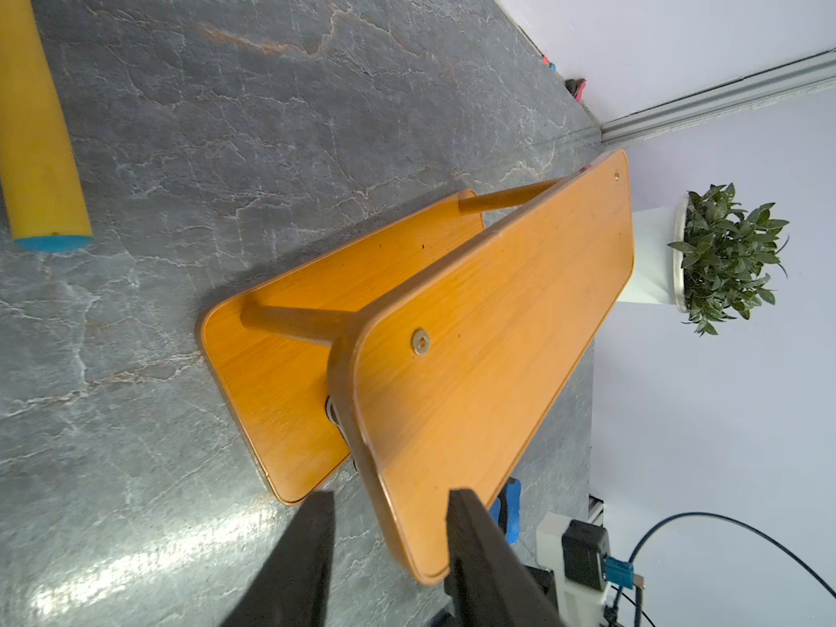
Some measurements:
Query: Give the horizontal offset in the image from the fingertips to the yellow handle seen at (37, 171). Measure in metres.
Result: From here, 0.136 metres to the left.
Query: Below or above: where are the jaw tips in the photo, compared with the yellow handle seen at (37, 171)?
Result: The jaw tips appear below the yellow handle seen at (37, 171) in the photo.
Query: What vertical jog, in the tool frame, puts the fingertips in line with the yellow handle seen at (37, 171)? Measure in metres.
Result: Go 0.071 metres up.
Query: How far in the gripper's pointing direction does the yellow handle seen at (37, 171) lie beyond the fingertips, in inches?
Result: About 3.3 inches along the axis.
